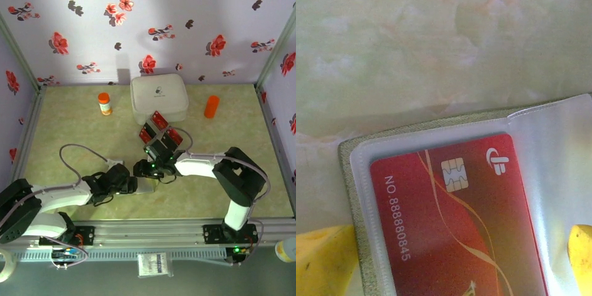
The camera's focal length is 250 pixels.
tool tip to the red card at (452, 227) (centimeters): 0.8
